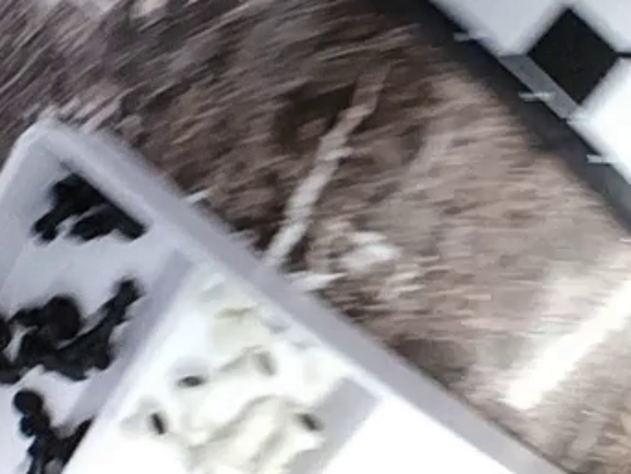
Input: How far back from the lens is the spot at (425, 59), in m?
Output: roughly 0.23 m
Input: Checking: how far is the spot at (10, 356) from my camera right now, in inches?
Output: roughly 11 in
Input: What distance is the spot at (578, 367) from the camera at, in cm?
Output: roughly 23 cm
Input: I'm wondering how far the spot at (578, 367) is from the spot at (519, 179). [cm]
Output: roughly 8 cm
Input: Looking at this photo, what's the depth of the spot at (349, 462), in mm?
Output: roughly 252 mm
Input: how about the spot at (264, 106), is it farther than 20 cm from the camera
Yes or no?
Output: yes
